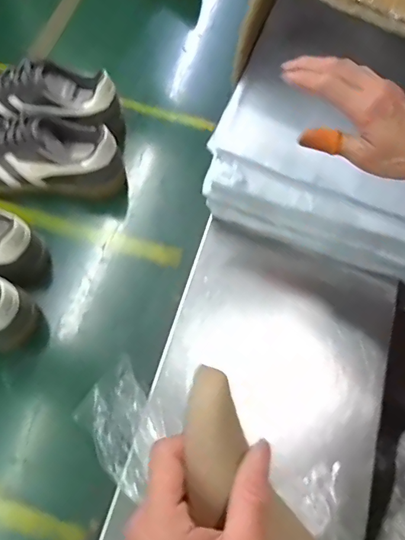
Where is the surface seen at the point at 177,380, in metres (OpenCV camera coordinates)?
(-0.030, 0.130, 0.530)

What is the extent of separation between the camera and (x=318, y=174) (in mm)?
530

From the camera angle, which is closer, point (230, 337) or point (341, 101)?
point (341, 101)

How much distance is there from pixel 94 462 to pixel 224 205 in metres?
0.346

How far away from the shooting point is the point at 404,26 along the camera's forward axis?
0.420 metres

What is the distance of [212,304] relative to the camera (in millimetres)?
576

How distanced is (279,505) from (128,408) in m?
0.236

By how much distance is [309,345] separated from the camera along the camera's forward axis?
572mm

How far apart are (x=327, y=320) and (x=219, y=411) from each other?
34.2 cm

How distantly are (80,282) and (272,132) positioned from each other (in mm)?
318

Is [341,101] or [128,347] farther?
[128,347]

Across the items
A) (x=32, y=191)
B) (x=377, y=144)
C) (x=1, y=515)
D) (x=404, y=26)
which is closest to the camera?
(x=377, y=144)

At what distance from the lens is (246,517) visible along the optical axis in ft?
0.783

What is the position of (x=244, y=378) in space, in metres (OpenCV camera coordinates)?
(0.052, 0.134, 0.556)

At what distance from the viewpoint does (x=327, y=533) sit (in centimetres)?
47.7

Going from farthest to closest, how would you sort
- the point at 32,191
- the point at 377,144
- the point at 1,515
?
the point at 32,191, the point at 1,515, the point at 377,144

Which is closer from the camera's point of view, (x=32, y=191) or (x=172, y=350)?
(x=172, y=350)

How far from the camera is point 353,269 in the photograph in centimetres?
59.5

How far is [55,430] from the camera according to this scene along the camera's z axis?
0.521 metres

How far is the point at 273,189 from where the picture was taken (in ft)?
1.734

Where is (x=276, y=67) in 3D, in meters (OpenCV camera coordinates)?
(0.097, -0.268, 0.588)

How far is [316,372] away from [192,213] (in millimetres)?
294

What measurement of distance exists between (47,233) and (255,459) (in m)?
0.483
